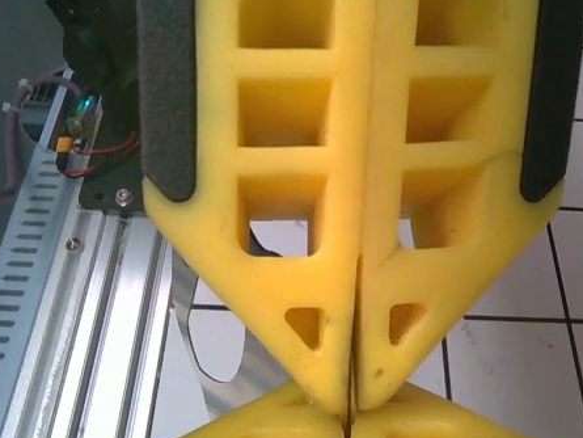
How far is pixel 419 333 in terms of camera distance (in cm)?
6.5

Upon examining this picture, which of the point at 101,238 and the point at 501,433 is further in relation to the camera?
the point at 101,238

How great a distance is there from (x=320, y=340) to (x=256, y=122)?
0.029 metres

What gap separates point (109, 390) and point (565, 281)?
0.346 m

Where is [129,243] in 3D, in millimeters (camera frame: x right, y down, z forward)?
(-122, 18, 402)

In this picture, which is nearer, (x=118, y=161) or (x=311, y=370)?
(x=311, y=370)

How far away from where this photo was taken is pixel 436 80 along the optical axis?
59mm

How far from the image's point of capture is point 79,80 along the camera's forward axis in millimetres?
475

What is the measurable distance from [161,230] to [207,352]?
1.049 feet

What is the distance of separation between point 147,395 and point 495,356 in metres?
0.245

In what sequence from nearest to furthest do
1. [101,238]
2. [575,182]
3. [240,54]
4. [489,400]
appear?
[240,54]
[489,400]
[101,238]
[575,182]

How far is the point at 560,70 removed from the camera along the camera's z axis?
0.191 feet

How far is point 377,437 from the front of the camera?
6.7cm

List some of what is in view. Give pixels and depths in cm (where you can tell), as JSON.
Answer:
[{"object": "keyring", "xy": [188, 328]}, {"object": "slotted aluminium rail", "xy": [8, 336], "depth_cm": 36.7}]

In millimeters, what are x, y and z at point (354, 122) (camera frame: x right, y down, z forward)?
(7, -11, 59)

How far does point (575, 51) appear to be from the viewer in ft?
0.190

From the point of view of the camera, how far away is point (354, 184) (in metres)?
0.060

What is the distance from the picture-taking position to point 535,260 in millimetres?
404
